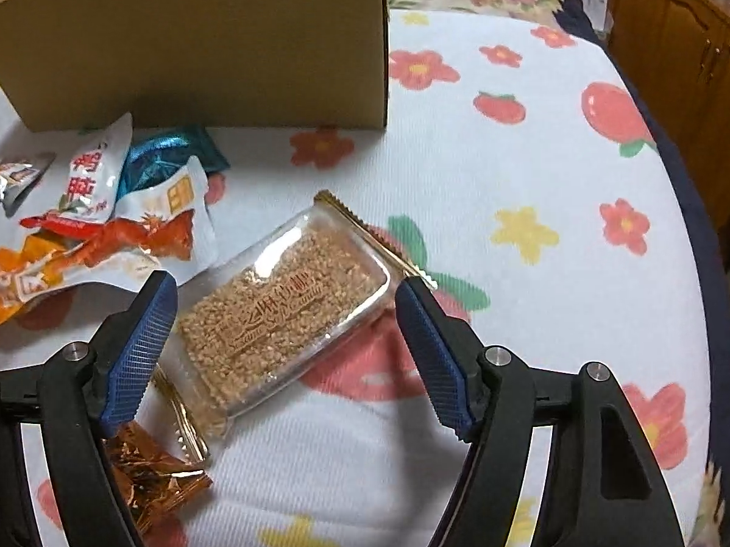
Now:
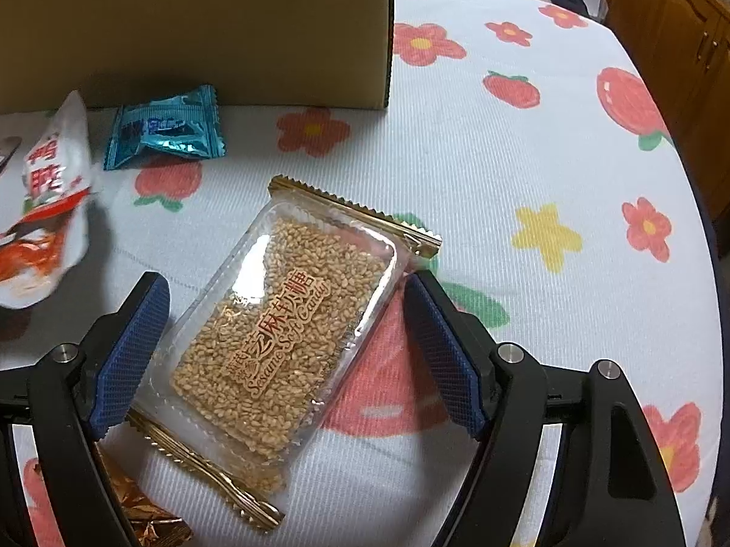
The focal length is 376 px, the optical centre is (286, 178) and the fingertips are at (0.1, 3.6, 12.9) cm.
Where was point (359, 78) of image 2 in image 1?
[361, 103]
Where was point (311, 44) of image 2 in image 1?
[319, 74]
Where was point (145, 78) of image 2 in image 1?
[171, 101]
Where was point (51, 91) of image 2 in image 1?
[84, 112]
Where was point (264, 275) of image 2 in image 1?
[279, 264]
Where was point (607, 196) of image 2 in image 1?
[585, 198]
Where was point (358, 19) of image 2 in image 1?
[358, 53]
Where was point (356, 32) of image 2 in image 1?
[357, 64]
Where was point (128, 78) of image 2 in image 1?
[155, 102]
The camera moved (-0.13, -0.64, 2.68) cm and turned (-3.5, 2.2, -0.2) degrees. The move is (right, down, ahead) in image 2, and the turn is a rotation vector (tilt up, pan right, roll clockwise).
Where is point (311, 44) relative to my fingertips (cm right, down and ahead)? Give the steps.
Match in image 1: (319, 74)
Lens distortion: small
Without the rotation = (319, 74) rotated by (3.5, -2.2, 0.2) degrees = (305, 49)
Shift in x = 305 - 311 = -6 px, too small to triangulate
Estimated depth ≈ 15.5 cm
Right of the camera ≈ 1.1 cm
Down from the camera ≈ -5.8 cm
From the fingertips = (right, down, depth) - fingertips = (1.1, -5.8, 15.5) - (0.1, 3.6, 12.9) = (1.0, -9.4, 2.6) cm
If I closed now, would that point be between the fingertips? no
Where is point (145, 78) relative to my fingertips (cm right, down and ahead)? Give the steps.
Match in image 1: (171, 101)
Lens distortion: too large to triangulate
Estimated depth ≈ 18.8 cm
Right of the camera ≈ -7.6 cm
Down from the camera ≈ -5.4 cm
From the fingertips = (right, down, depth) - fingertips = (-7.6, -5.4, 18.8) - (0.1, 3.6, 12.9) = (-7.7, -9.0, 5.9) cm
If I closed now, would that point be between the fingertips? no
